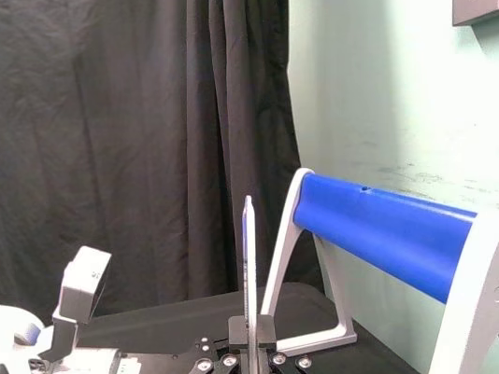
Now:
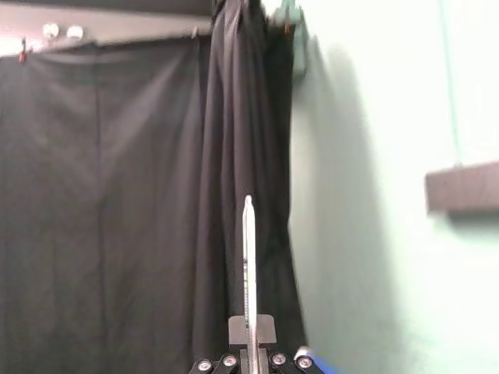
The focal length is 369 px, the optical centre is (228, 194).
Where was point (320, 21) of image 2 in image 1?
out of view
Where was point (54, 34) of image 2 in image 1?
out of view
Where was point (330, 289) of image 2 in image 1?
[330, 145]
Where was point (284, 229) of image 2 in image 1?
[281, 78]
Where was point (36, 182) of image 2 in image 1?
[0, 41]
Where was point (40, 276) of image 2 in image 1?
[23, 146]
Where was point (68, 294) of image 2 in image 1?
[56, 163]
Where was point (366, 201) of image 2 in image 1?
[376, 35]
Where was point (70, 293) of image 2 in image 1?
[57, 162]
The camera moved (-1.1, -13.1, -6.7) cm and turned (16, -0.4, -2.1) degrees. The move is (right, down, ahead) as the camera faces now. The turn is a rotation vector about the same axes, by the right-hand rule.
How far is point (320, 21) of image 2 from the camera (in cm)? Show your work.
In image 1: out of view, so can't triangulate
Estimated depth ≈ 120.2 cm
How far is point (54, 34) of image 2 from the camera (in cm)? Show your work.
In image 1: out of view, so can't triangulate
Estimated depth ≈ 255.7 cm
